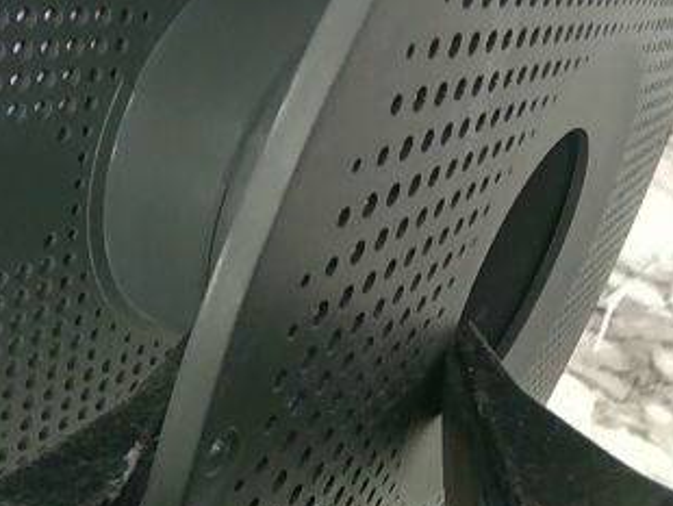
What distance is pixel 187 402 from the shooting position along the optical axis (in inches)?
2.55

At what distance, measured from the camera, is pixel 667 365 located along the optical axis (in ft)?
1.061

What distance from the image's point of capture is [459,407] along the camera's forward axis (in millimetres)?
106

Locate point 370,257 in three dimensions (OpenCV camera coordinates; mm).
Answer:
(3, 0, 77)

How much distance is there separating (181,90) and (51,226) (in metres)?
0.030

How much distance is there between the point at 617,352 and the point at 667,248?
0.149 feet

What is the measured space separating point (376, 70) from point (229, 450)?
0.033 meters

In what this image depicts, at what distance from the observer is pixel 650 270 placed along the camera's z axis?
0.327 m

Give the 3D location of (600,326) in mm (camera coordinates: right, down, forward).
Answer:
(105, 29, 335)

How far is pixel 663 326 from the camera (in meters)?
0.325

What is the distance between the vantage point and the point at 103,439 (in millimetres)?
95

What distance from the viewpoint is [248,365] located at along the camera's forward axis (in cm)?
6.7

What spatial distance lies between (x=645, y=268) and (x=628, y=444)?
0.069 m

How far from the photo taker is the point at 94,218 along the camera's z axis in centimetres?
14.5

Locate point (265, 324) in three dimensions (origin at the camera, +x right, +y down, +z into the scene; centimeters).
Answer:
(-0.5, 0.6, 6.6)

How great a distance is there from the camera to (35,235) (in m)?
0.137
